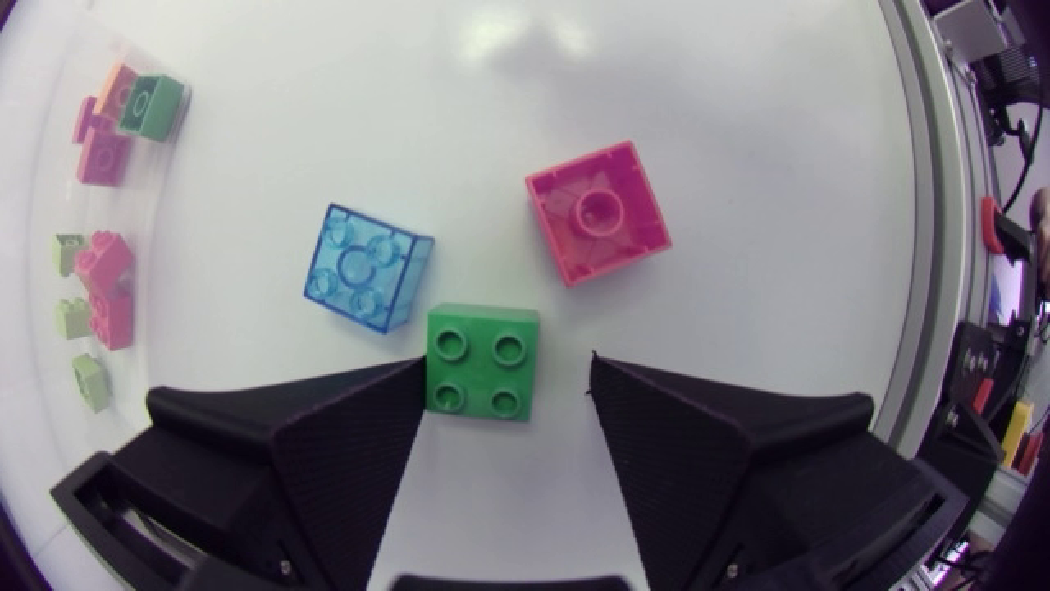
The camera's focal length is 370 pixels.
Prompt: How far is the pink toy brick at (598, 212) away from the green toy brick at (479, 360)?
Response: 2.1 inches

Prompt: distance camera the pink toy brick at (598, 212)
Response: 3.9 inches

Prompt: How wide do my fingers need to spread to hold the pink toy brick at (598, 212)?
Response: 1.3 inches

